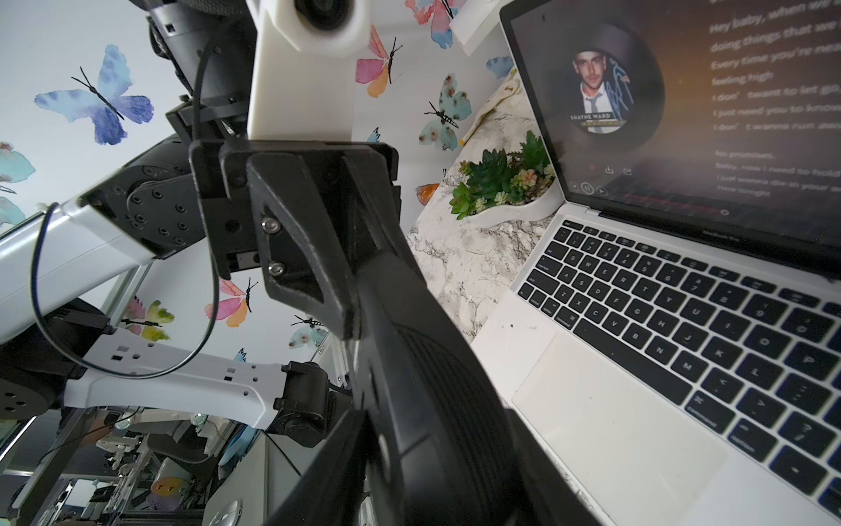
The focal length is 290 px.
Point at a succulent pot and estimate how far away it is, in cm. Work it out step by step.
Position in the image: (505, 187)
Edge pixels: (485, 149), (515, 219)
Size in pixels = √((515 - 485)² + (219 - 149)²) = 76 px
Real size ≈ 9.5 cm
Distance = focal length × real size / size in pixels = 290 × 9.5 / 76 = 36.2 cm
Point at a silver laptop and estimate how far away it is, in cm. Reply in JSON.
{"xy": [637, 432], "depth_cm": 22.0}
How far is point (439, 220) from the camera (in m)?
0.570
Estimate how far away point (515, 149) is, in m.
0.475
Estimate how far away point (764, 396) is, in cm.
18.3
